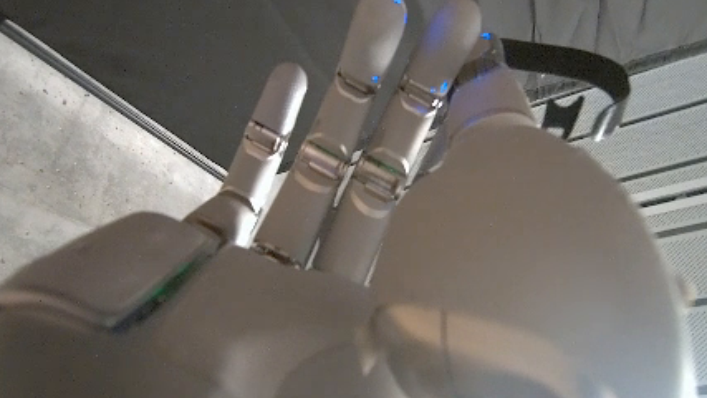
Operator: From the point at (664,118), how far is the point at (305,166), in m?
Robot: 1.306 m or so.
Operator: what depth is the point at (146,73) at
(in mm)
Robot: It's about 687 mm away.
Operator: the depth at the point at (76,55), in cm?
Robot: About 65.4 cm.
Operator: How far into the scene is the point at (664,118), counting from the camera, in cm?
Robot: About 103.7 cm from the camera.
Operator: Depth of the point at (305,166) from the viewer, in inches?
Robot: I'd estimate 4.6 in.
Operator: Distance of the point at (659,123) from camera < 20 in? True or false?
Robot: false
